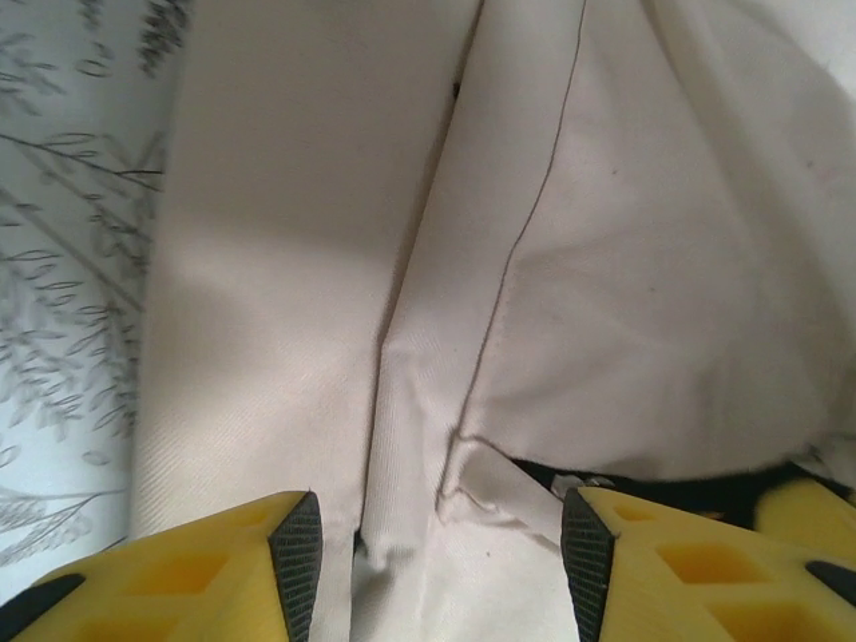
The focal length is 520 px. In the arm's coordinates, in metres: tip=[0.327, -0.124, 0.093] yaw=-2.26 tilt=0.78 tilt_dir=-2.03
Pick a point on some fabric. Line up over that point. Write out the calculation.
Fabric: at (619, 294)
Where the gripper would land: (292, 415)
Offset right in the picture ≈ 0.098 m
Offset up in the picture ≈ 0.019 m
Picture right, in the arm's axes = (cos(yaw), sin(yaw)) = (cos(-2.26), sin(-2.26)) = (-0.636, -0.772)
Picture up, in the arm's axes = (-sin(yaw), cos(yaw)) = (0.772, -0.636)
Move = offset right * picture right + offset up * picture up = 0.098 * (-0.636, -0.772) + 0.019 * (0.772, -0.636) = (-0.048, -0.088) m
Goal = tip + move = (0.327, -0.124) + (-0.048, -0.088) = (0.279, -0.212) m
Distance to move = sqrt((-0.048)^2 + (-0.088)^2) = 0.100 m
Lined up before the move (within 0.02 m)? 0.100 >= 0.02, so no
